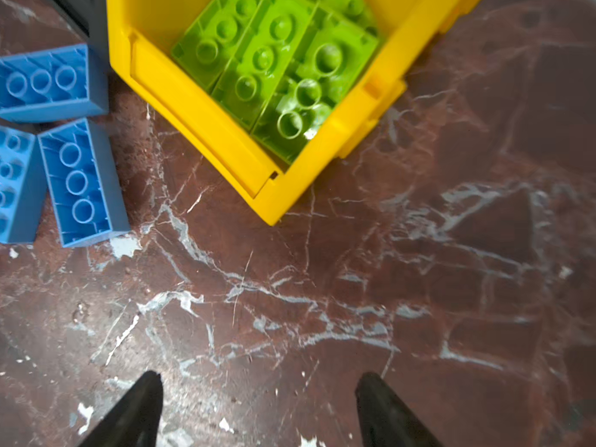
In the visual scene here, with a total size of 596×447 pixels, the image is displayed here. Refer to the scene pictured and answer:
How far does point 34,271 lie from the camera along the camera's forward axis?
0.553 ft

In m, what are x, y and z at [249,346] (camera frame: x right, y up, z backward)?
(-0.030, -0.069, -0.173)

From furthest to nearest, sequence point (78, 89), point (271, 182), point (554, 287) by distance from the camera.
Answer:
point (554, 287) → point (78, 89) → point (271, 182)

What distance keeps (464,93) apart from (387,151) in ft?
0.173

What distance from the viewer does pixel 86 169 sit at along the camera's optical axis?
0.505ft

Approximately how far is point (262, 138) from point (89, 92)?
0.104 metres

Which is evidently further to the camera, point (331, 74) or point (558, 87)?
point (558, 87)

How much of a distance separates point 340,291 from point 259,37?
14.0cm

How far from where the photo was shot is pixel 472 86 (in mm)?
182

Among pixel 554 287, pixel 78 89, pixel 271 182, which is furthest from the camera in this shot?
pixel 554 287

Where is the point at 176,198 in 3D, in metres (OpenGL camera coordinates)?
(-0.077, 0.015, -0.174)

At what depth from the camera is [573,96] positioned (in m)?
0.184

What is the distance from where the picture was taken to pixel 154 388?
0.083 m

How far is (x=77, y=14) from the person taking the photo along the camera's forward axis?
0.140 meters

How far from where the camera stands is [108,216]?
0.149m

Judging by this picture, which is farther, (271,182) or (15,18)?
(15,18)

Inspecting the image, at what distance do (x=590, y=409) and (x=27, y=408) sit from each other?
32.7 centimetres

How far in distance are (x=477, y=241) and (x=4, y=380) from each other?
30.3cm

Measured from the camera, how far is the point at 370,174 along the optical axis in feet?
0.585

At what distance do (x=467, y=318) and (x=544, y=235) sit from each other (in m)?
0.059

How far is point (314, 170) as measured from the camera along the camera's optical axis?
11.5 centimetres

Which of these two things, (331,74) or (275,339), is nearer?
(331,74)

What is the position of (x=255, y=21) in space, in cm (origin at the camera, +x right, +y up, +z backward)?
(-2.3, 10.0, -15.1)
